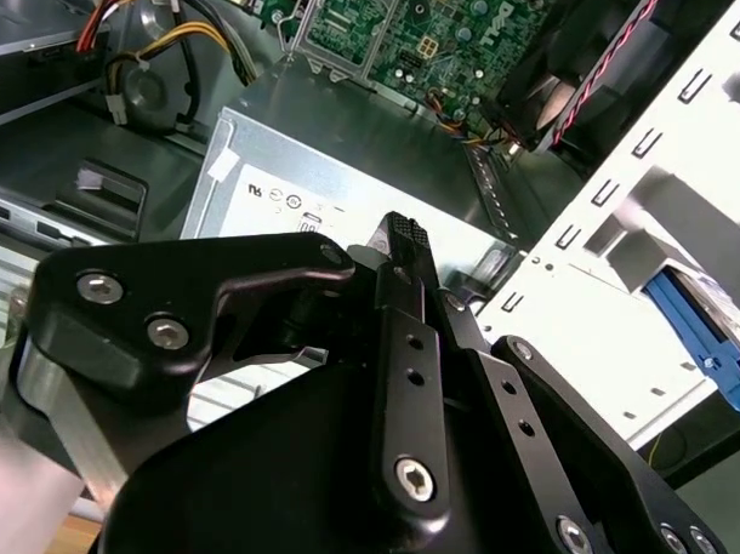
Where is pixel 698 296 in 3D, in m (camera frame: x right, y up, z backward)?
(0.223, -0.013, -0.324)

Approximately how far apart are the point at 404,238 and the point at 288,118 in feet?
0.315

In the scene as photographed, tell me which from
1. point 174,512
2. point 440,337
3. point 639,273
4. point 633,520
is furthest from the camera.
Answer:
point 639,273

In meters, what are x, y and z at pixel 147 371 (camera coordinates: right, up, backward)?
(-0.031, -0.013, -0.066)

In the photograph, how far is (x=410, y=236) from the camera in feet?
0.500

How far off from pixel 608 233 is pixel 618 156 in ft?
0.612

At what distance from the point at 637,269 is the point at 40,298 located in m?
0.389

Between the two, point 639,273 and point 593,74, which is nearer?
point 593,74

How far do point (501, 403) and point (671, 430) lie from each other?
6.399 feet

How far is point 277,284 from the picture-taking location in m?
0.098

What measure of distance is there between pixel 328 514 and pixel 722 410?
6.566 feet

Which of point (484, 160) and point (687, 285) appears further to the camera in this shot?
point (687, 285)

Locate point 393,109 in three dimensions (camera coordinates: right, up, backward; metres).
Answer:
(0.015, 0.108, -0.308)

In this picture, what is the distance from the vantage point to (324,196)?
207 millimetres

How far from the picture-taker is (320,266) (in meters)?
0.108

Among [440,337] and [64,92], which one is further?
[64,92]

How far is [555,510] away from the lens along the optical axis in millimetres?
68

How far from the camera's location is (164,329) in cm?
7.2

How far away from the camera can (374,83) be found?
311 millimetres

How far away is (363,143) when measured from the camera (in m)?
0.230

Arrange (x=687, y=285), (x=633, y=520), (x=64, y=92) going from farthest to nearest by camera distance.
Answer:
(x=687, y=285) → (x=64, y=92) → (x=633, y=520)

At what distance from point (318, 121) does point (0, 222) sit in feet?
0.491

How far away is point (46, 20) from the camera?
26.3 centimetres
